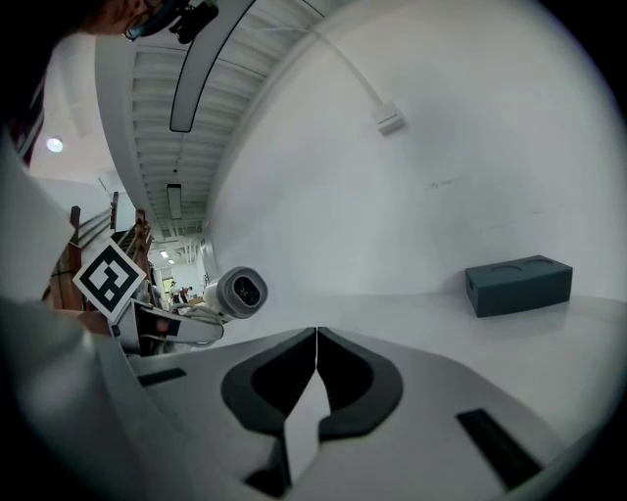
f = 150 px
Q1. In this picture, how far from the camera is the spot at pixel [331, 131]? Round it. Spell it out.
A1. fifty-three centimetres

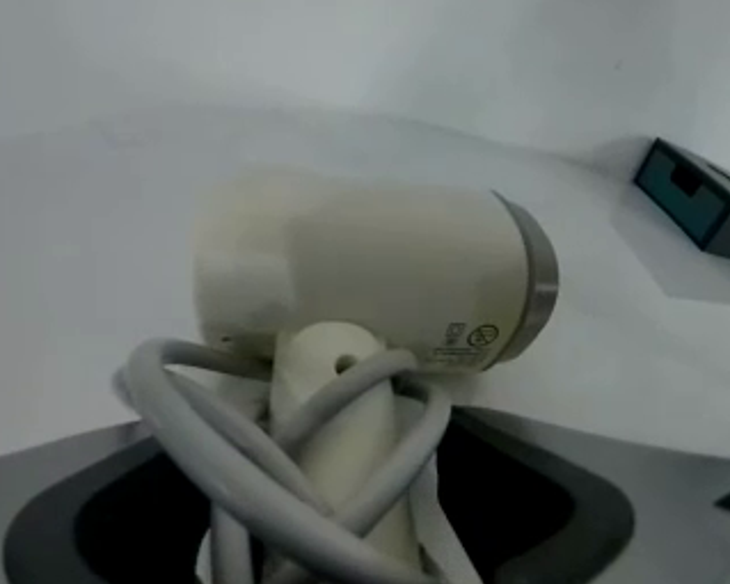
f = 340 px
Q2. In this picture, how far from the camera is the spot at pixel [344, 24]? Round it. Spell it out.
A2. twenty-nine centimetres

